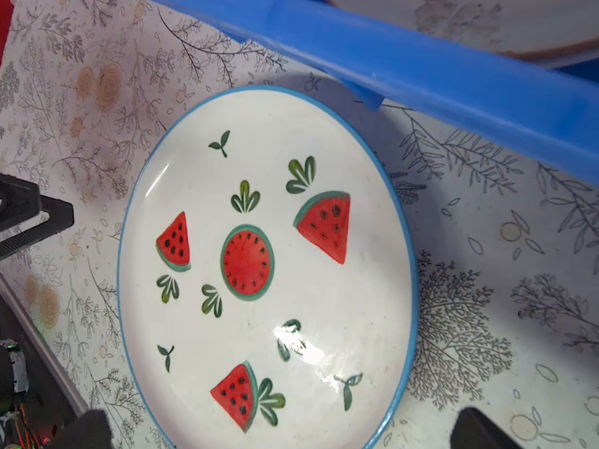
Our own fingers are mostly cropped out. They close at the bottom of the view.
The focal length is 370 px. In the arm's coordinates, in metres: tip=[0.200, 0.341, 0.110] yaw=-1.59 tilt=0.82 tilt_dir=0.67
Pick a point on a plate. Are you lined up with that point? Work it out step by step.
Plate: at (268, 265)
Where the gripper would land if lowered vertically: (386, 364)
Gap right in the image ≈ -0.068 m
Gap up in the image ≈ 0.042 m
Image right, in the arm's axes = (cos(yaw), sin(yaw)) = (cos(-1.59), sin(-1.59)) = (-0.019, -1.000)
Image up, in the arm's axes = (-sin(yaw), cos(yaw)) = (1.000, -0.019)
Move = gap right * image right + gap up * image up = -0.068 * (-0.019, -1.000) + 0.042 * (1.000, -0.019) = (0.043, 0.067) m
Target = tip + move = (0.200, 0.341) + (0.043, 0.067) = (0.243, 0.408) m
Length of the move = sqrt(0.043^2 + 0.067^2) = 0.080 m
Lined up (within 0.02 m)? 0.080 >= 0.02, so no
